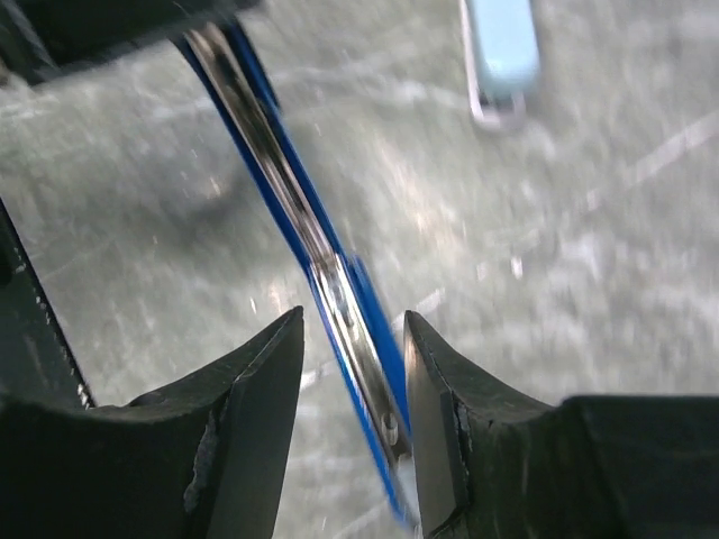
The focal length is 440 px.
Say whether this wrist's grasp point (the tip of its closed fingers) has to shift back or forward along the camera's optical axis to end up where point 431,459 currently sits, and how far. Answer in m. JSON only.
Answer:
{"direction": "back", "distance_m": 0.064}

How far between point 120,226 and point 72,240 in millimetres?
35

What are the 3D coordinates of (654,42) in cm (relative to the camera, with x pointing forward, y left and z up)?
(24.9, -16.3, 12.8)

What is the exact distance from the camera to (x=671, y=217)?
23.6cm

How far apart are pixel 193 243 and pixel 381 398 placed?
5.78 inches

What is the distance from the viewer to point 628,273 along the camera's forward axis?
23.6 cm

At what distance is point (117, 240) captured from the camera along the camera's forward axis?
280mm

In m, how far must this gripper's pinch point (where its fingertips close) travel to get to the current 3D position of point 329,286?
0.10

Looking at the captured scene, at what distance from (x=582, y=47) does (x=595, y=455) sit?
0.28 meters

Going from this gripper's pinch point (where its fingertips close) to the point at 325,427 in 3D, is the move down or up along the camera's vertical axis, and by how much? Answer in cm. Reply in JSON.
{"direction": "down", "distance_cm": 7.1}

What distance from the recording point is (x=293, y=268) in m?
0.26

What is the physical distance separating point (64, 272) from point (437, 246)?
237mm

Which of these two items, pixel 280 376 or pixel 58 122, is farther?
pixel 58 122

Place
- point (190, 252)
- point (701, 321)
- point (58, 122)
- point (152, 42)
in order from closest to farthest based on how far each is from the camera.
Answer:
1. point (152, 42)
2. point (701, 321)
3. point (190, 252)
4. point (58, 122)

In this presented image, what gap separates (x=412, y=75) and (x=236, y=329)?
18.5 centimetres

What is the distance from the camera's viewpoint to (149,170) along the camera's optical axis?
283mm

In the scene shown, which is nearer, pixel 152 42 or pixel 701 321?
pixel 152 42

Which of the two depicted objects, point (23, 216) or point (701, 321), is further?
point (23, 216)

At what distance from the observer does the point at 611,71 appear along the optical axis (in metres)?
0.25

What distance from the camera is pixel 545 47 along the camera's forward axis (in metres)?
0.26

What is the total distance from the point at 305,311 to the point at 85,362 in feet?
0.47

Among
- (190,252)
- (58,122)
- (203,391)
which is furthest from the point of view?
(58,122)

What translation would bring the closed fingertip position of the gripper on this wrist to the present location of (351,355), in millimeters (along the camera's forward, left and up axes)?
(100, 4, -31)

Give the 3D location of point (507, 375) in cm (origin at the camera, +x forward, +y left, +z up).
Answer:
(23.7, -7.5, -5.8)

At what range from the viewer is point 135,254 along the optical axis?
27.7 cm

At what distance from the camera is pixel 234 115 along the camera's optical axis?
191 mm

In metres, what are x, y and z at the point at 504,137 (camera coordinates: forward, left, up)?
(0.254, -0.079, 0.075)
